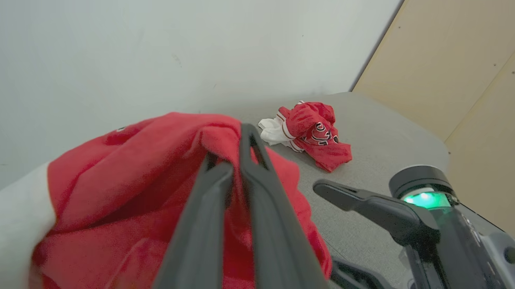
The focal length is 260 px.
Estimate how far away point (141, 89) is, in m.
0.631
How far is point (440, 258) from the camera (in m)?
0.141
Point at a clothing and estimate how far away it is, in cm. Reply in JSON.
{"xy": [300, 128], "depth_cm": 53.2}
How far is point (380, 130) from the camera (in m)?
0.843
